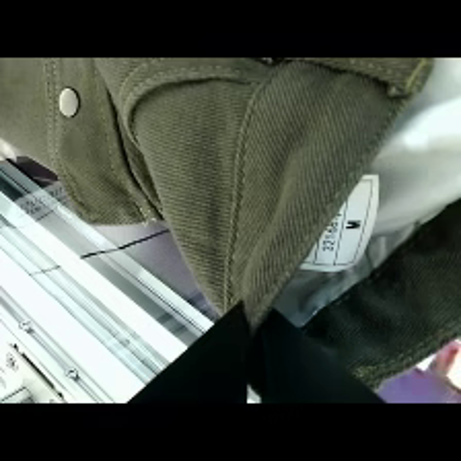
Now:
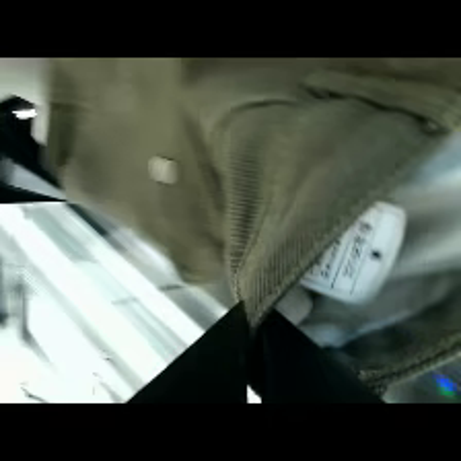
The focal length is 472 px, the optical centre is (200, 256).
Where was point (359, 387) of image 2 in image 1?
on the gripper
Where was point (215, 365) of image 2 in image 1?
on the gripper
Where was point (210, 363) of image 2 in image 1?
on the gripper
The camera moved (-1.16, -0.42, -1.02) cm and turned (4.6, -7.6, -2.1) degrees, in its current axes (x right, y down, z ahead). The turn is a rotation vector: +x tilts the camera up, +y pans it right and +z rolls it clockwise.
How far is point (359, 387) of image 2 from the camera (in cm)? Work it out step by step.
In image 1: it moves with the camera, so can't triangulate
Depth ≈ 10.5 cm
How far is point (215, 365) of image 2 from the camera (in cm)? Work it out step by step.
In image 1: it moves with the camera, so can't triangulate
Depth ≈ 11.4 cm
